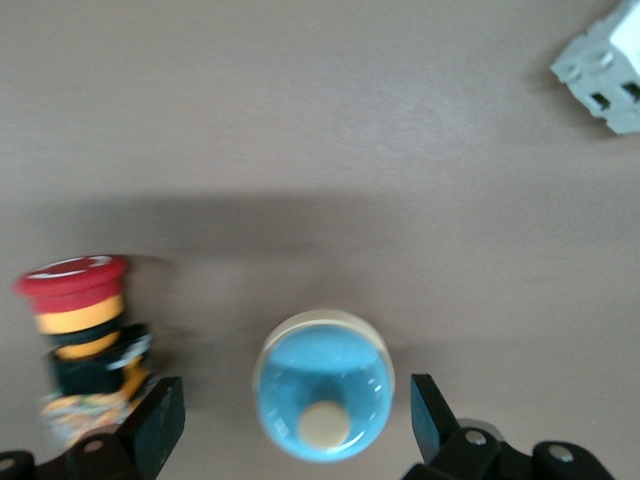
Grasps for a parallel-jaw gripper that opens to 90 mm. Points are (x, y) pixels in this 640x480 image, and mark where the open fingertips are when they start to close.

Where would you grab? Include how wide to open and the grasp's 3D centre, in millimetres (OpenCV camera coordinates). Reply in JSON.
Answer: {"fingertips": [[238, 370], [413, 374]], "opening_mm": 80, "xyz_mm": [2, 60, 176]}

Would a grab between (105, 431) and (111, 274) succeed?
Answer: No

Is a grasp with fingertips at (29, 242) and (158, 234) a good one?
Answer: No

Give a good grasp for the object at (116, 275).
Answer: [[46, 341], [170, 337]]

